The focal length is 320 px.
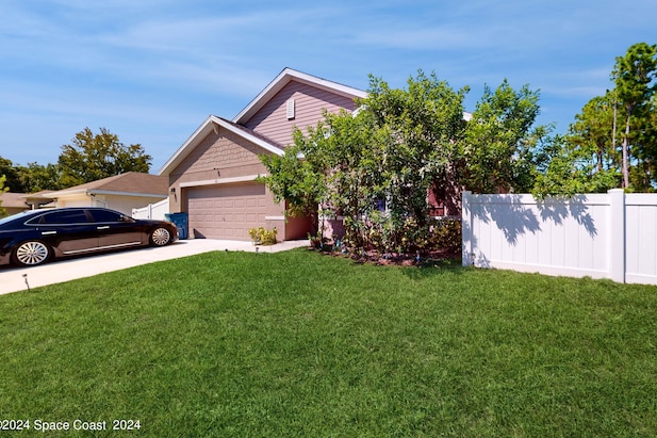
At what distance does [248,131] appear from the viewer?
40.8 ft

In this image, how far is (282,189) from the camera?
883 cm

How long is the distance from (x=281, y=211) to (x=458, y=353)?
323 inches

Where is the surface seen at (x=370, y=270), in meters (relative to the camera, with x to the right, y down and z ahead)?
(0.86, 1.05, 6.54)

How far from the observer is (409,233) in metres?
7.21

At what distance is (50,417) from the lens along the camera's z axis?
9.28 feet

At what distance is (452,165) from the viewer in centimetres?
800

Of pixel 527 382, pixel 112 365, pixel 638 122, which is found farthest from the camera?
pixel 638 122

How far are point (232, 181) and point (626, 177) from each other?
15.5 meters

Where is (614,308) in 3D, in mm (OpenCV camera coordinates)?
(3797, 1183, 4151)

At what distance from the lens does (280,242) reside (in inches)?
423

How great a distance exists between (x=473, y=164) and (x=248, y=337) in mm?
5749

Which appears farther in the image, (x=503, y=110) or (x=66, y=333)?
(x=503, y=110)

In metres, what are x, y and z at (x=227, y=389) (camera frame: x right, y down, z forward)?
(-0.96, 1.61, 3.02)

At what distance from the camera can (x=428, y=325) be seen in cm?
406

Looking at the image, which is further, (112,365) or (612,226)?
(612,226)

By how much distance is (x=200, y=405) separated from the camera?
111 inches

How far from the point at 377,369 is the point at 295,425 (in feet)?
3.40

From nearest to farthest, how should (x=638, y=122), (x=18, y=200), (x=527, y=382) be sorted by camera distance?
(x=527, y=382)
(x=638, y=122)
(x=18, y=200)

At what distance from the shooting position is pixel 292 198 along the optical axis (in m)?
8.97

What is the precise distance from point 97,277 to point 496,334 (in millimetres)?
7866

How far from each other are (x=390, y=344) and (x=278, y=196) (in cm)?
610

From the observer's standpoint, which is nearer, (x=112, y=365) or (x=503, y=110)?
(x=112, y=365)
